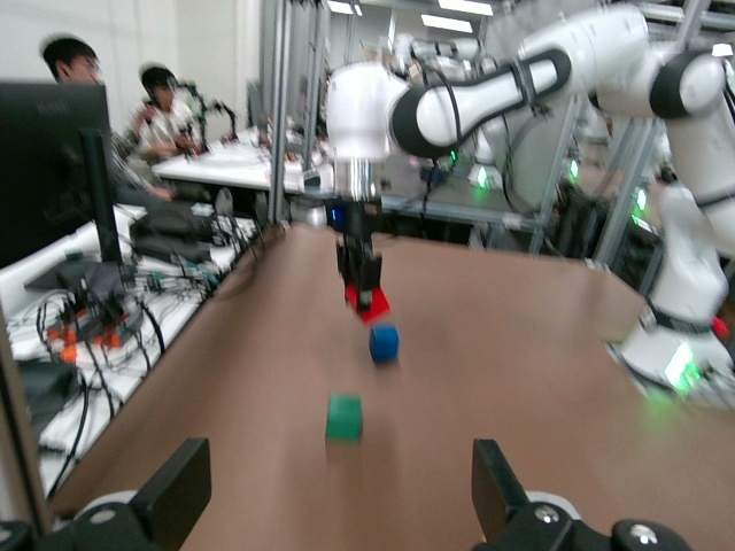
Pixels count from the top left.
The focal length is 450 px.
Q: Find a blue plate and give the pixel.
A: No blue plate in view.
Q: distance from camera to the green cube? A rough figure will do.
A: About 67 cm.
